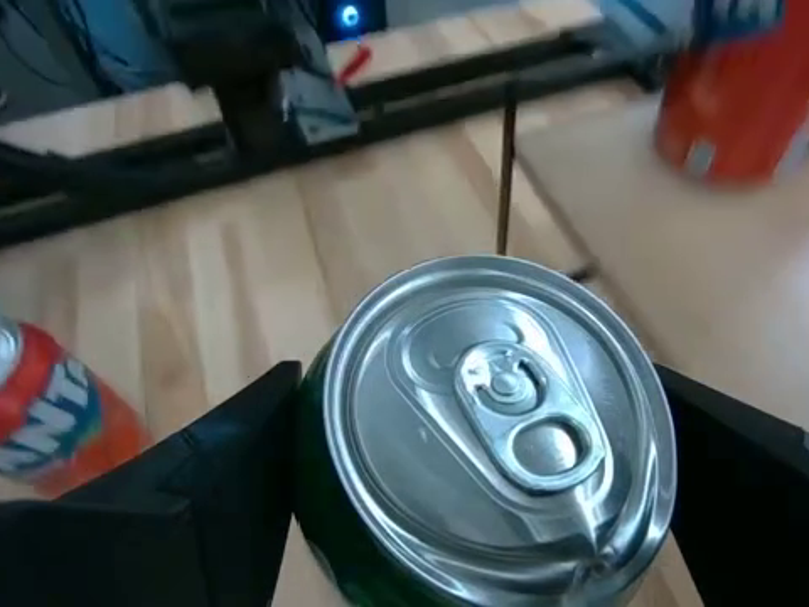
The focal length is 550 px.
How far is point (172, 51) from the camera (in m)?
0.40
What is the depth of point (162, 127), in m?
0.54
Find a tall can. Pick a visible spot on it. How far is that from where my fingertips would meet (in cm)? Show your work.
Where the fingertips would meet: pixel (487, 391), depth ~ 10.9 cm
Tall can: pixel (484, 481), depth ~ 7.9 cm
Ahead = object depth - fingertip depth = 7.9 - 10.9 = -3.0 cm
Right of the fingertips ~ -0.3 cm
Down from the fingertips ~ 0.8 cm
Total distance = sqrt(ahead**2 + right**2 + down**2) = sqrt((-3.0)**2 + (-0.3)**2 + 0.8**2) = 3.1 cm
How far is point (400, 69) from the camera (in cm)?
57.8
